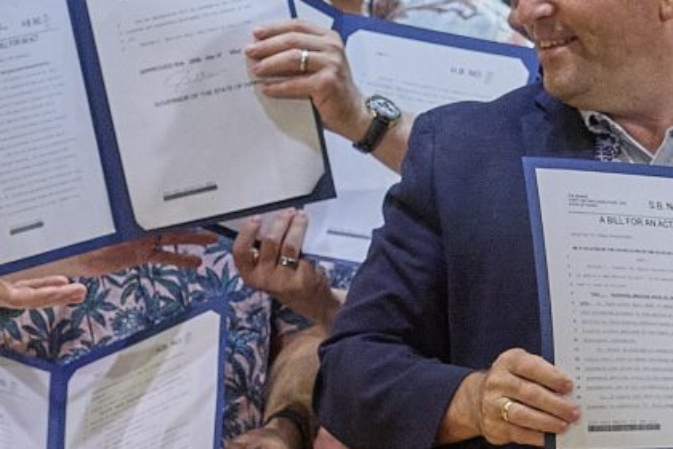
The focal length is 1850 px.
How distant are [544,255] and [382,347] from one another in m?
0.28

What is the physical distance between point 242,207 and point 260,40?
239 mm

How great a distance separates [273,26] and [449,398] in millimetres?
696

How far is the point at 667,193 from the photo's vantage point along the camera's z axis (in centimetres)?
217

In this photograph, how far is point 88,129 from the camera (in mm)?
2602

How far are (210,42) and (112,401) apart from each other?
1.78ft

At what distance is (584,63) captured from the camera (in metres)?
2.39

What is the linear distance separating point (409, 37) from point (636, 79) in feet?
2.09

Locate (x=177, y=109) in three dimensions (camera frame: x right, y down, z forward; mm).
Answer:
(-226, -162, 2615)

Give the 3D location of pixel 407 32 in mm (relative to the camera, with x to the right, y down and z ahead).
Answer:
(115, -309, 2976)

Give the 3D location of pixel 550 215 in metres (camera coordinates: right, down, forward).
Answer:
(0.25, -0.01, 2.12)

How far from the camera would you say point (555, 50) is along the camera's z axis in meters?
2.39

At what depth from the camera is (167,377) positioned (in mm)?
2667

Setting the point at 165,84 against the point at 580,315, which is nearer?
the point at 580,315

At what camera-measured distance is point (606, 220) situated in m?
2.14

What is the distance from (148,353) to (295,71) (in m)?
0.46

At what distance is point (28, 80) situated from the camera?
257 cm

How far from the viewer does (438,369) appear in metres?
2.22

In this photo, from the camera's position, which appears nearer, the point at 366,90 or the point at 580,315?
the point at 580,315

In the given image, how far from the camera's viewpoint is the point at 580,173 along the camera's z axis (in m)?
2.13

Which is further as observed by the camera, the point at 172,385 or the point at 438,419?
the point at 172,385
